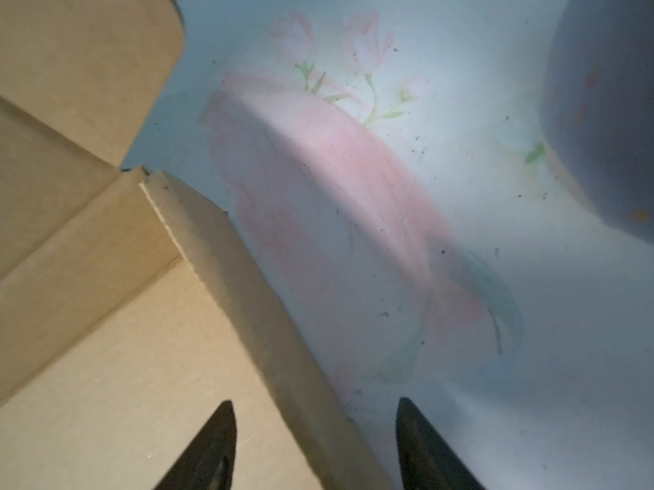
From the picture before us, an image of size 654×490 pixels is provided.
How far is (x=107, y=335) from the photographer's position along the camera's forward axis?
13.3cm

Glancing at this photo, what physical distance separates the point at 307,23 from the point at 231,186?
8.8 cm

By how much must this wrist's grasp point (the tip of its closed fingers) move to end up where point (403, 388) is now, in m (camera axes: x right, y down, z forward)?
(0.040, 0.006, 0.031)

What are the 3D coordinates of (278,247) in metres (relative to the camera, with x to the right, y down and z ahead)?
(-0.024, 0.002, 0.135)

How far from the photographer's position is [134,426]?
0.421 feet

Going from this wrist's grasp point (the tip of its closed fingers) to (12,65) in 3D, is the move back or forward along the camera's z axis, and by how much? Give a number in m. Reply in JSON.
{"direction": "back", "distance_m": 0.037}

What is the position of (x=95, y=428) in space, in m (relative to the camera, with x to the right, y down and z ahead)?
(-0.117, 0.087, 0.129)

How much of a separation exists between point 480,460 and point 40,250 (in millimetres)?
179

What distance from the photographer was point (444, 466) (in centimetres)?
6.5

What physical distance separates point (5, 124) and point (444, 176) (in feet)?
0.477

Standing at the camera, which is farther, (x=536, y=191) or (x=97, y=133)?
(x=536, y=191)

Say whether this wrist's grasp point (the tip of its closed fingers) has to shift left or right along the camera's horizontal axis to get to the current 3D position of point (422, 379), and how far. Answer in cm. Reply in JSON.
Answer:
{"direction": "right", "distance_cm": 4.8}

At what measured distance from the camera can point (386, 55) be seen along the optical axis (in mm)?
141

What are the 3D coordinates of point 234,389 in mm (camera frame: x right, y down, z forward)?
(-45, 66, 128)

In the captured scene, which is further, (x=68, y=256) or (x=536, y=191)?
(x=536, y=191)

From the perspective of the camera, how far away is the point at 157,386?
0.426ft

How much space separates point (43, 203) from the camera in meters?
0.073

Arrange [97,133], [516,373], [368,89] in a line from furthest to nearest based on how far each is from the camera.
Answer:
[368,89] > [516,373] > [97,133]

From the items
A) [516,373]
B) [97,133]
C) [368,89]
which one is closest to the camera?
[97,133]

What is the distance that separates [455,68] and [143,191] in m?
0.144

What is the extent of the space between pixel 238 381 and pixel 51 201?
9.8 centimetres

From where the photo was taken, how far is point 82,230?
0.086m

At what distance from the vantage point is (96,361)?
0.132m

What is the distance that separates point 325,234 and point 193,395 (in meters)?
0.098

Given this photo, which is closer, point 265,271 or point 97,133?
point 97,133

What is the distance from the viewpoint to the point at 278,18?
0.488 ft

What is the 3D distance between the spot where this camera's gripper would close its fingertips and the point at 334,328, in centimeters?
4.2
